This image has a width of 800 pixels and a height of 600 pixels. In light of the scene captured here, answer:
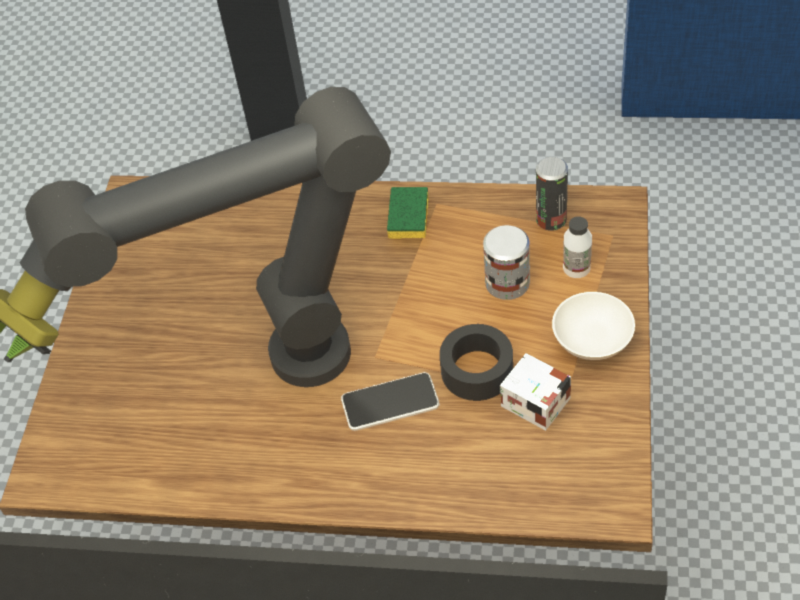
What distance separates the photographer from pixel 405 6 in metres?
3.788

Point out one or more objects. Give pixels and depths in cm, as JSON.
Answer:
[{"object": "can", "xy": [551, 193], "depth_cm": 213.4}]

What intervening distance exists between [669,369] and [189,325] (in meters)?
1.234

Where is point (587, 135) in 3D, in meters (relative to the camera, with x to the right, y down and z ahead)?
(0.495, -0.434, 3.396)

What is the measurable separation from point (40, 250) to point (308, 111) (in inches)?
15.93

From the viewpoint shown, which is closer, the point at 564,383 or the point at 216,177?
the point at 216,177

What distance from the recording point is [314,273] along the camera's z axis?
74.49 inches

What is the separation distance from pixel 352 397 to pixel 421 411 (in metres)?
0.113

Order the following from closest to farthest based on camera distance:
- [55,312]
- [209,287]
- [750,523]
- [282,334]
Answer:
[282,334], [209,287], [750,523], [55,312]

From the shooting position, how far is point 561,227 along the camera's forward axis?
7.246 ft

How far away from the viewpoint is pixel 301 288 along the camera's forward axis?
6.273 feet

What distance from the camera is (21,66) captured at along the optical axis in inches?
148.25

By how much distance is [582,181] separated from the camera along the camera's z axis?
329.6 cm

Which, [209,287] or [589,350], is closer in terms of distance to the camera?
[589,350]

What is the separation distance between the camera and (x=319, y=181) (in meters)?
1.781

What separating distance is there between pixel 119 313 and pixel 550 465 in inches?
30.65

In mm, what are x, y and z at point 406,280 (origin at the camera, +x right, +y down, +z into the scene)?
(11, -33, 2172)

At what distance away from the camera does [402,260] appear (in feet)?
7.221
